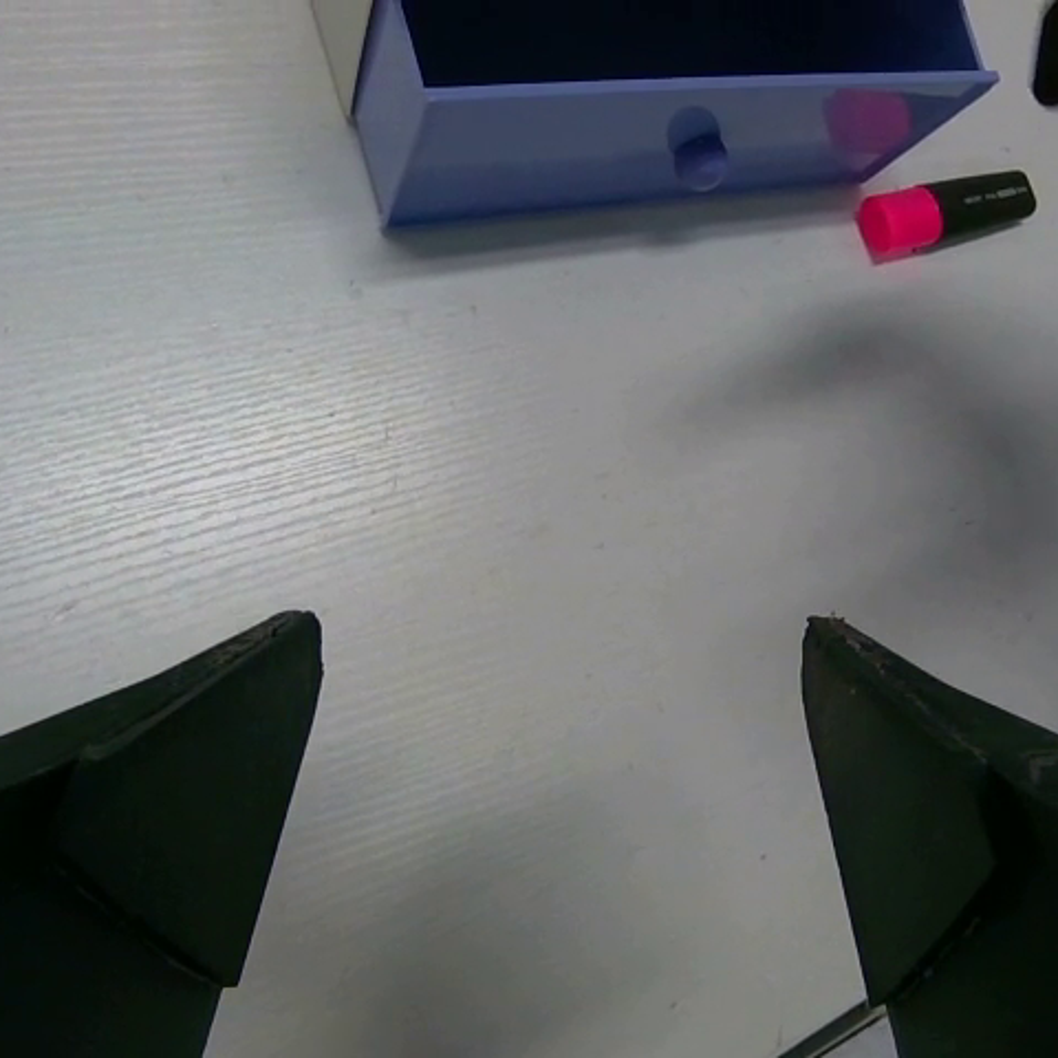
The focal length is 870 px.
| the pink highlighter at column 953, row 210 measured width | 3 cm |
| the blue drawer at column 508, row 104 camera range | 24 cm |
